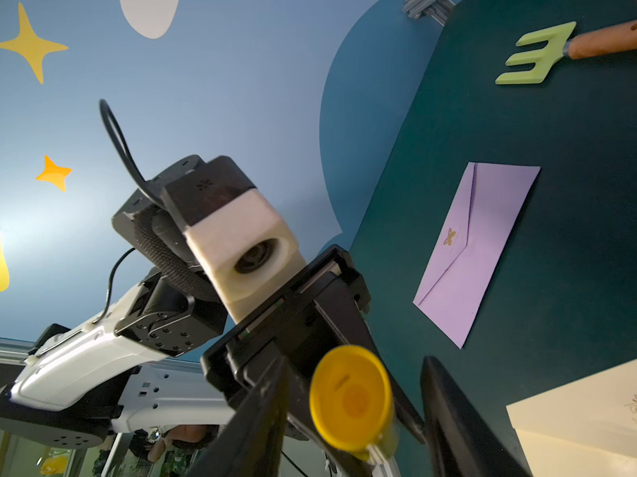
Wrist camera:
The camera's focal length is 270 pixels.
From the fingertips, the distance to the lilac envelope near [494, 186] comes to 33.6 cm.
